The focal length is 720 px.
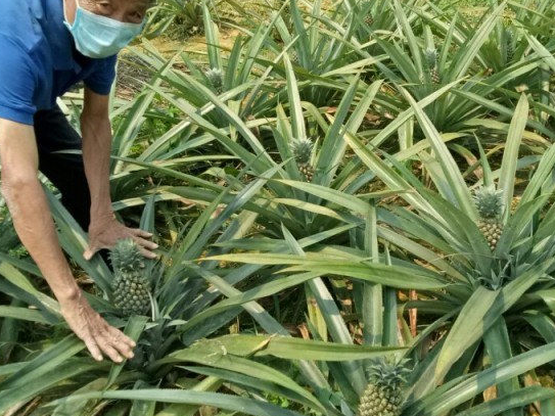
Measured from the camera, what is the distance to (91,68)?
224cm

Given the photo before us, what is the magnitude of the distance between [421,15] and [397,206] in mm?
1685

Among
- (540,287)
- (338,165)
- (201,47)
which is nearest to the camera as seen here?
(540,287)

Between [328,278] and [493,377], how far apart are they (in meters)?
0.75

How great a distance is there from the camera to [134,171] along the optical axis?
3.00 metres

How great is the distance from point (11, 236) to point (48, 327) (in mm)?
381

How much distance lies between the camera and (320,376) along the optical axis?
6.65 feet

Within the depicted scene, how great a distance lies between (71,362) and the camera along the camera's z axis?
2124 millimetres

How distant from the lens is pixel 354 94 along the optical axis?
3102mm

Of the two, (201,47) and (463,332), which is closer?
(463,332)

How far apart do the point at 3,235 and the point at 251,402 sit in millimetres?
1377

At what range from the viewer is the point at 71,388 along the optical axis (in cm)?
222

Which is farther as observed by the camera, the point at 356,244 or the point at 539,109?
the point at 539,109

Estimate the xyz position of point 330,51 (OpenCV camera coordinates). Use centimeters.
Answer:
(29, -84, 381)

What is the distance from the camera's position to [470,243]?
2.22 metres

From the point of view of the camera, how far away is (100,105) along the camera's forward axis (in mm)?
2383

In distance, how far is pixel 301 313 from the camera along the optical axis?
8.48 feet

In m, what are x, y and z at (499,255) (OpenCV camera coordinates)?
(0.69, 0.15, 2.19)

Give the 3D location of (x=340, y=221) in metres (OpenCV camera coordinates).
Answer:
(0.24, 0.05, 2.63)

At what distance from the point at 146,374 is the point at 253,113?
166 centimetres

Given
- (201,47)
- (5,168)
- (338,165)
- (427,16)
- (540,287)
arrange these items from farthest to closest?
(201,47) > (427,16) > (338,165) > (540,287) > (5,168)

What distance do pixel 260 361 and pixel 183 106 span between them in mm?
1218

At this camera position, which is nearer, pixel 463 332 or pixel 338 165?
pixel 463 332
